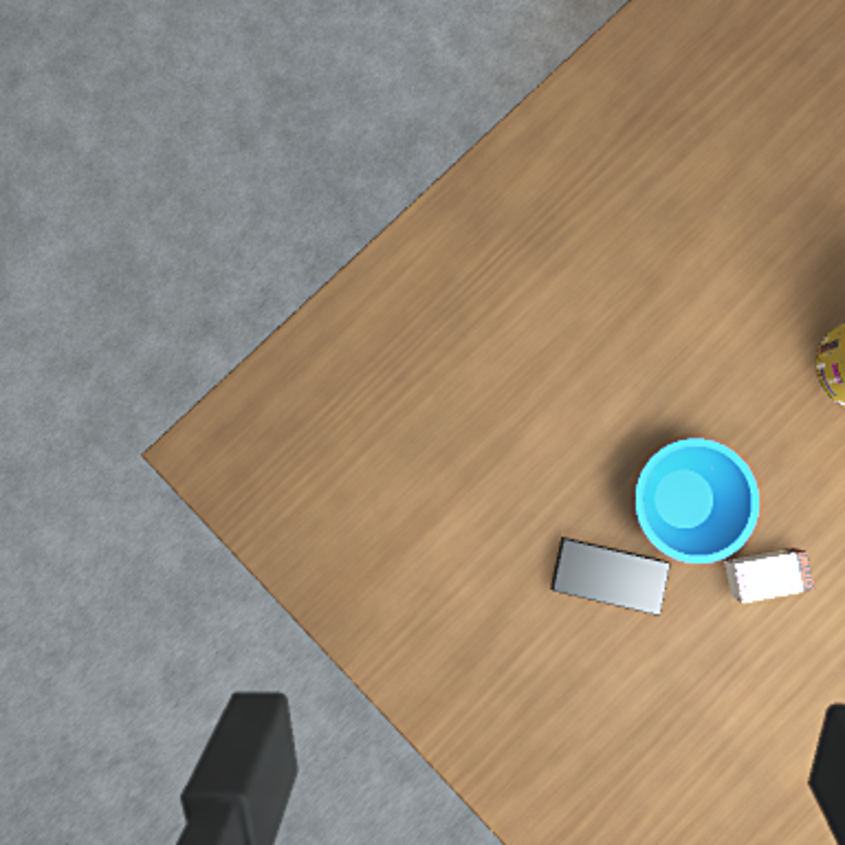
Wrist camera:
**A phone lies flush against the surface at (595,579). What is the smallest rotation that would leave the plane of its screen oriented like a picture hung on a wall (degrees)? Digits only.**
90

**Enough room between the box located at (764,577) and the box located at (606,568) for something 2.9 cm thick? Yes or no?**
Yes

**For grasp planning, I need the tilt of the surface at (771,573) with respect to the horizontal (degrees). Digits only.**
0

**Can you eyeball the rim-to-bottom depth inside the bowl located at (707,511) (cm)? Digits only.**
2.8

